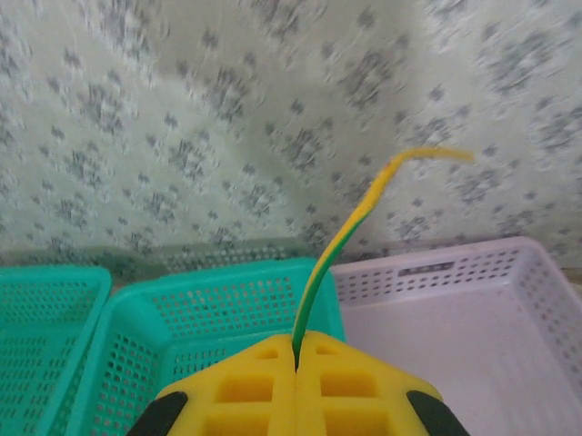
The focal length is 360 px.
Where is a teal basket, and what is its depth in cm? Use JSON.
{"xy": [165, 329], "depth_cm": 44.8}
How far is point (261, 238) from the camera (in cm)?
44.5
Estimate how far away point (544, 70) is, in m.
0.272
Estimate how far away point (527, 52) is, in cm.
26.3
